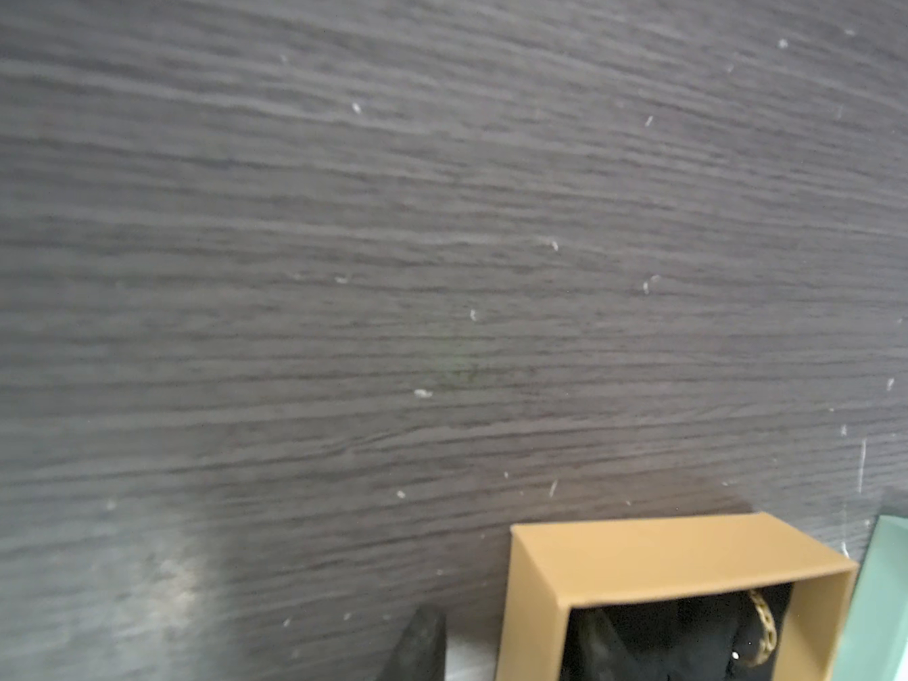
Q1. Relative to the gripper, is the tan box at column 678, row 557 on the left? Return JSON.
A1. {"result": false}

